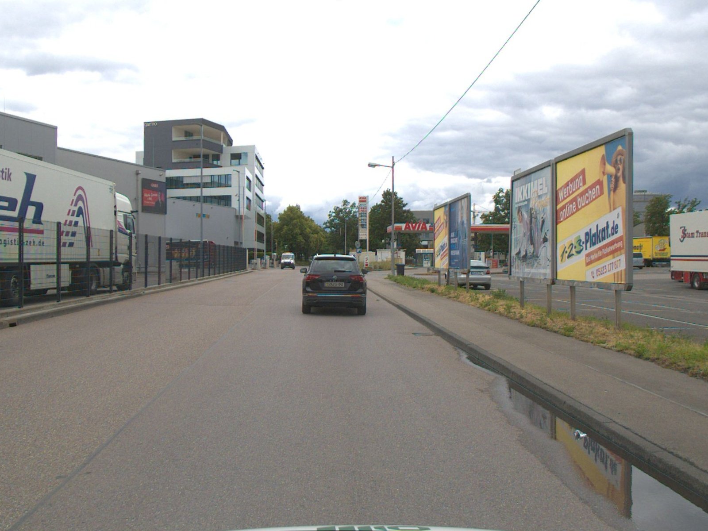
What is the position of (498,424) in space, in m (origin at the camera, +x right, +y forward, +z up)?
(1.38, 6.85, -1.44)

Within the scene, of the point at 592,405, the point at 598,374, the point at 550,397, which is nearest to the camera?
the point at 592,405

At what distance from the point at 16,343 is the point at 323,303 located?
27.4 ft

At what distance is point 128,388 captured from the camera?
834 centimetres

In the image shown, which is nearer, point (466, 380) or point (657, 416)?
point (657, 416)

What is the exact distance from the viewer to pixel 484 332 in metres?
14.3

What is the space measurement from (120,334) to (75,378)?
198 inches

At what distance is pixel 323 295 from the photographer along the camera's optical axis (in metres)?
18.9

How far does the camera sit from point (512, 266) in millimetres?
20298

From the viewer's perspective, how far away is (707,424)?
20.9 ft

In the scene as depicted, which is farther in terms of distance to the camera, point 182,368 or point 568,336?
point 568,336

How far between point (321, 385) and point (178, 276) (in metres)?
28.4

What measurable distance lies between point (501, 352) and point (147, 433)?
652 cm

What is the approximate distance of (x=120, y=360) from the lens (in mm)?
10443

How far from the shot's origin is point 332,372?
31.6ft

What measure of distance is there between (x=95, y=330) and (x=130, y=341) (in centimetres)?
248

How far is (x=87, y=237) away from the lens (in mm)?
24311

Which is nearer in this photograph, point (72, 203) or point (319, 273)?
point (319, 273)

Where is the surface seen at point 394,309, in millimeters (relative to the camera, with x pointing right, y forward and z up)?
(1258, 22112, -1307)

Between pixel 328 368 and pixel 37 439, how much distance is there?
15.1ft

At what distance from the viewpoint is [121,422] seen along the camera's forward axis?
6657 mm

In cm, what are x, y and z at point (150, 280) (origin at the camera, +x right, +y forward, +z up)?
(-853, 2976, -59)

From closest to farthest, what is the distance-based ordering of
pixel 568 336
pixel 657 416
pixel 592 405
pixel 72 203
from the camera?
1. pixel 657 416
2. pixel 592 405
3. pixel 568 336
4. pixel 72 203
